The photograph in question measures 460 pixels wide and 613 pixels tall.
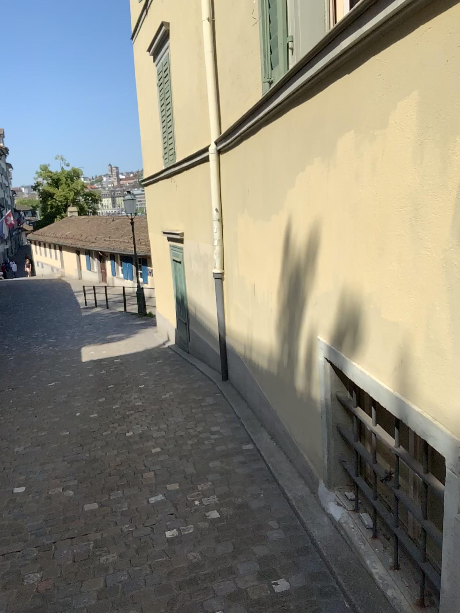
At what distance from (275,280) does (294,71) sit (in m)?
1.35

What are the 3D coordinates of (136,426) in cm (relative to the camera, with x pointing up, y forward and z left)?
(-116, 490, 90)

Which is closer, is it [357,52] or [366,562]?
[357,52]

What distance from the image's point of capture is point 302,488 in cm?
310

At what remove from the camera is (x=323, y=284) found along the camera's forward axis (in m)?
2.62

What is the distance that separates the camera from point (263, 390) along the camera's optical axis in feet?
14.2

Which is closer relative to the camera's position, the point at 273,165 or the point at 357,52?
the point at 357,52

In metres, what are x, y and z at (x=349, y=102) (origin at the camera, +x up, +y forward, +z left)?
(0.85, 2.17, -0.50)

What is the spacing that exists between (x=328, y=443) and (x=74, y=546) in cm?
152

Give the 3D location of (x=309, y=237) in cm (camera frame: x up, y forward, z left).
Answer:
(37, 283, -43)

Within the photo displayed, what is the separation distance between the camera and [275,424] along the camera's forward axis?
4.13 m

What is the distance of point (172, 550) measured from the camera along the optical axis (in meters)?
2.67

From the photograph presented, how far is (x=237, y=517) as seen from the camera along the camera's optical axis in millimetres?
2943

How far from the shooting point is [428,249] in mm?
1604

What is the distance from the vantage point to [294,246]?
3109 mm

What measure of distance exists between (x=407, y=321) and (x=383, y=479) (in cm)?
95

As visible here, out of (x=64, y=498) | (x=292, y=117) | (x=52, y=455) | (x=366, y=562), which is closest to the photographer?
(x=366, y=562)

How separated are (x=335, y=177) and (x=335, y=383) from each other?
104 centimetres

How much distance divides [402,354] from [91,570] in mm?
1911

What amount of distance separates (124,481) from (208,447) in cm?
75

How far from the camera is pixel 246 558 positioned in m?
2.52

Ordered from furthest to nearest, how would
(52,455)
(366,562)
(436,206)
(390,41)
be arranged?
(52,455) → (366,562) → (390,41) → (436,206)

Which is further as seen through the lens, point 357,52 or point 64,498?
point 64,498
